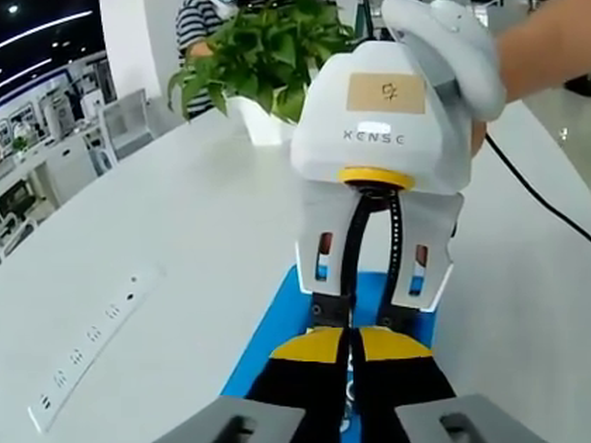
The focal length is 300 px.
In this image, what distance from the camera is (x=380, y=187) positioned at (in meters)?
0.100

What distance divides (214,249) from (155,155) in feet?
1.904

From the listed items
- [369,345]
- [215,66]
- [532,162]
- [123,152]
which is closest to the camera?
[369,345]

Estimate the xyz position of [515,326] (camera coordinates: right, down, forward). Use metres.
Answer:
(0.185, 0.099, 0.195)

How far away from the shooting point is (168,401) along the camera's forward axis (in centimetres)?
21.6

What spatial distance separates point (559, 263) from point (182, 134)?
3.439 feet

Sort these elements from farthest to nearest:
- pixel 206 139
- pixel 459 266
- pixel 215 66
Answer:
pixel 206 139 → pixel 215 66 → pixel 459 266

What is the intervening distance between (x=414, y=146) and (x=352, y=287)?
98 mm

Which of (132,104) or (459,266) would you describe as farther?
(132,104)

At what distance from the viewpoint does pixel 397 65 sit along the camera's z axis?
0.085 metres

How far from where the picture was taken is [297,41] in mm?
476

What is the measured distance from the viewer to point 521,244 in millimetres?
263

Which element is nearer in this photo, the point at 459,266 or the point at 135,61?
the point at 459,266

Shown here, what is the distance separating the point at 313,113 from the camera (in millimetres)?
96

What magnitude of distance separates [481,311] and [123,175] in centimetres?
86.9

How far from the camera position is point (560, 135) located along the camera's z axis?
196.9cm

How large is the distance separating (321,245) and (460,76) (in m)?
0.110

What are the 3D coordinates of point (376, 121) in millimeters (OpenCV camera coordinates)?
(24, -31, 85)

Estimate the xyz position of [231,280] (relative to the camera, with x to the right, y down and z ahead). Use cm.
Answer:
(-7.4, 6.8, 33.1)

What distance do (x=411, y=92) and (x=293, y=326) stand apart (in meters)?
0.203

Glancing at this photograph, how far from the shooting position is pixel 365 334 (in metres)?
0.106

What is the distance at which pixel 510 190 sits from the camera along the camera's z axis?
343 millimetres

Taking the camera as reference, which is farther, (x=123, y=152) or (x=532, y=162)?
(x=123, y=152)
